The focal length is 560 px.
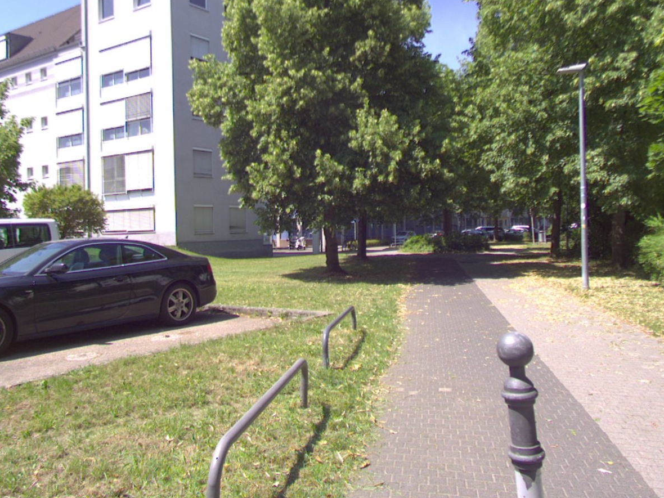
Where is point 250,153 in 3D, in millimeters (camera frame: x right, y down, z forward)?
(-2383, -2699, 16111)

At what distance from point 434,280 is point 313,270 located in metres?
6.18

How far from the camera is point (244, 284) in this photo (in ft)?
48.8

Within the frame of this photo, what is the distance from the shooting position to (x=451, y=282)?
14.6 metres

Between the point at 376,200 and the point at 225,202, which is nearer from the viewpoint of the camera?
the point at 376,200

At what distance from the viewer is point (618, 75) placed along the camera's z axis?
473 inches

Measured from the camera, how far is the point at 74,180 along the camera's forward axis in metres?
33.0

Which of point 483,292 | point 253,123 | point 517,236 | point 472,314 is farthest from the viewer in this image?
point 517,236

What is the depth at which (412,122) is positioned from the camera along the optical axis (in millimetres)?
15246

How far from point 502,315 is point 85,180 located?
2968cm

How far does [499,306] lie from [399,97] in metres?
8.06

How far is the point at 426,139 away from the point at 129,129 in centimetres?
2136

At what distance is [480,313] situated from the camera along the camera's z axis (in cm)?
933

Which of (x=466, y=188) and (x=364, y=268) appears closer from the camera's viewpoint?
(x=466, y=188)

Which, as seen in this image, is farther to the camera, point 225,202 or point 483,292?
point 225,202

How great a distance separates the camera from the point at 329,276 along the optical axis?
55.9 ft

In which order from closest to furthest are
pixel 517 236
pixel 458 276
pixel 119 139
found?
1. pixel 458 276
2. pixel 119 139
3. pixel 517 236

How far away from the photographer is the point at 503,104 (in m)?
14.1

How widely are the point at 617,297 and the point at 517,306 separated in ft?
6.86

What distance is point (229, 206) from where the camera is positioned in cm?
3206

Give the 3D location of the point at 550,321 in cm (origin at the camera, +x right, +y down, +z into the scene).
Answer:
(317, 102, 853)

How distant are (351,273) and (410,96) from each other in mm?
5778

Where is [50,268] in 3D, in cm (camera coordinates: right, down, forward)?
(-358, 24, 695)
